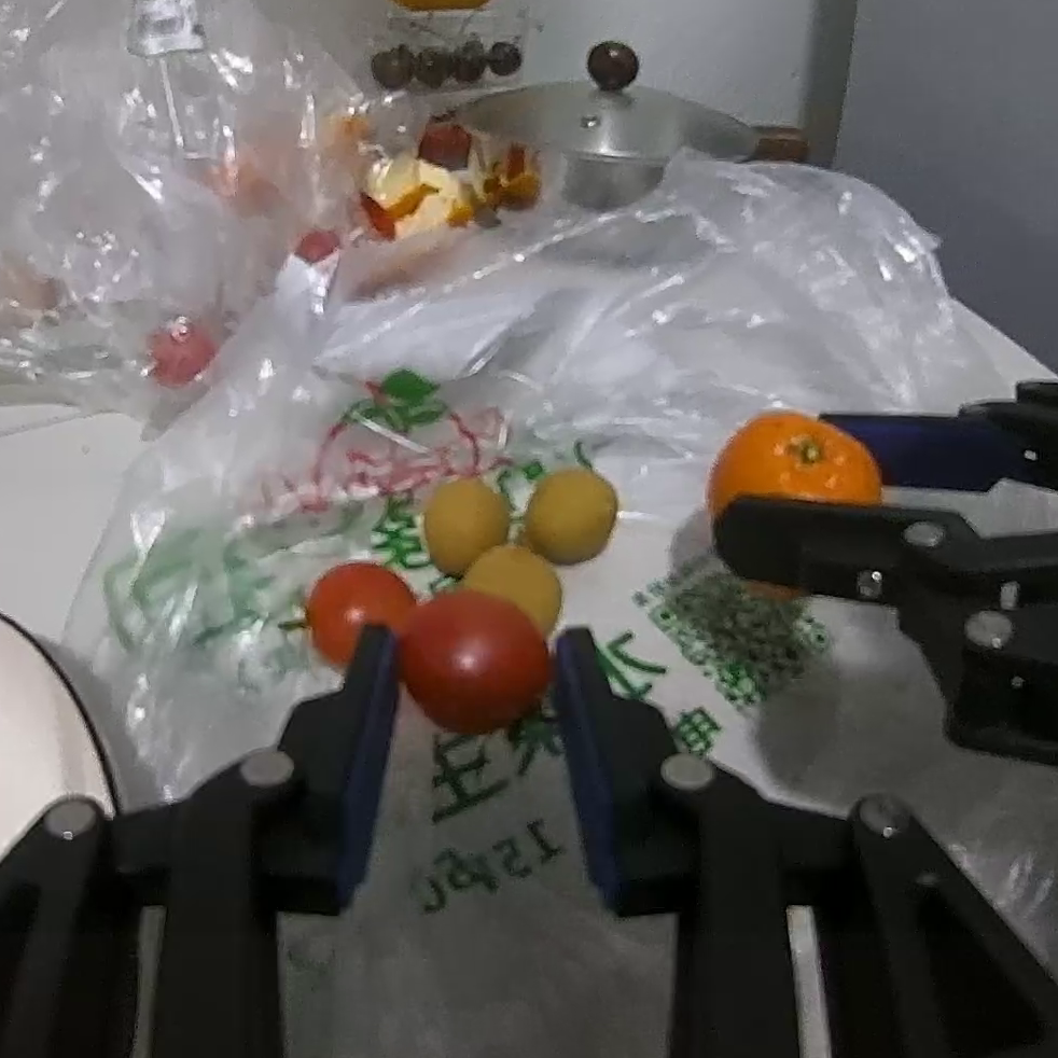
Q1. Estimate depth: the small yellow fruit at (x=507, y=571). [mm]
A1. 162 millimeters

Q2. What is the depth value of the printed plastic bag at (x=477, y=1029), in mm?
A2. 100 millimeters

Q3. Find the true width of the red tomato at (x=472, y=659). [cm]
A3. 2.6 centimeters

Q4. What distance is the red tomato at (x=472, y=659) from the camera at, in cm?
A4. 11.4 centimeters

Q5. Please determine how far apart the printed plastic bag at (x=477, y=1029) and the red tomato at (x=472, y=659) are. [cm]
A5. 8.1 centimeters

